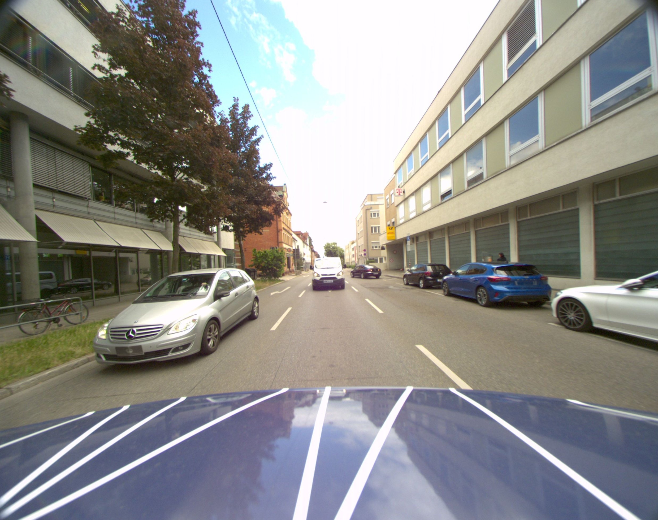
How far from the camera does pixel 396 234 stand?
29259 millimetres

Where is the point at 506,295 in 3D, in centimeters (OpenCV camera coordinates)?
(512, 102, 697)

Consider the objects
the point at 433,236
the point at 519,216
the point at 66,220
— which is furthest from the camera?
the point at 433,236

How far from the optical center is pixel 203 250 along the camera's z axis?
19.1m

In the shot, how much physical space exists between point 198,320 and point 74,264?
19.4 m

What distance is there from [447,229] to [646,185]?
38.5ft

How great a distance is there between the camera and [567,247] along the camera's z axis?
9.58m

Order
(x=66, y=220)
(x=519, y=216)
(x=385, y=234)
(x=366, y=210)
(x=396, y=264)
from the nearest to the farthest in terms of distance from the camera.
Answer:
(x=66, y=220) < (x=519, y=216) < (x=385, y=234) < (x=396, y=264) < (x=366, y=210)

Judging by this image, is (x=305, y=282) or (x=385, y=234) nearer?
(x=305, y=282)

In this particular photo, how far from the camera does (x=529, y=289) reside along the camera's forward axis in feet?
22.7

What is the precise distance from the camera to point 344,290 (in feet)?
49.0

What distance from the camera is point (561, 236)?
980 cm

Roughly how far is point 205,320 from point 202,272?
1808 centimetres

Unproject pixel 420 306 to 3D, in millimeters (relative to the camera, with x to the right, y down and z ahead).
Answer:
(3317, 1705, 8716)

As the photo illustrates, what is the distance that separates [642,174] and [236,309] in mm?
12224

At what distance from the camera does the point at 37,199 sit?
9.10 metres

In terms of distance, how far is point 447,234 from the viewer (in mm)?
18931

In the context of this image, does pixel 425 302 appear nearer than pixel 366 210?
Yes

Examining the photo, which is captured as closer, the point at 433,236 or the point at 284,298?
the point at 284,298

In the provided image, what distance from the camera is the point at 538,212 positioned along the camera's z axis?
1084cm

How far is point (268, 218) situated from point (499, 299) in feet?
48.8

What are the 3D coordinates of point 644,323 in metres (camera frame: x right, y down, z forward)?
(4.86, 0.98, 3.70)

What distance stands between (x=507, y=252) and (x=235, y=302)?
1360 centimetres
